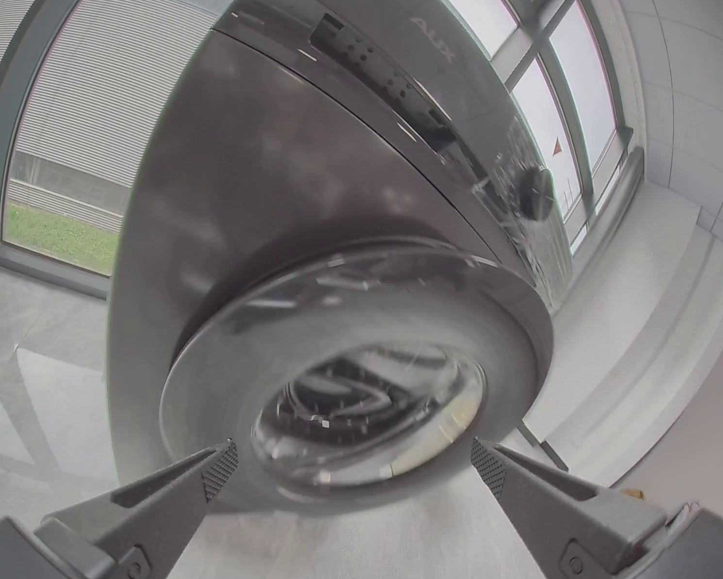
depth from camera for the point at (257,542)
about 36.4 cm
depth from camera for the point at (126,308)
about 14.2 cm
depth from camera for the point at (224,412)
about 18.1 cm
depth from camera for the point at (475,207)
about 21.9 cm
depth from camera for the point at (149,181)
about 11.7 cm
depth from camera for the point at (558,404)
about 178.4 cm
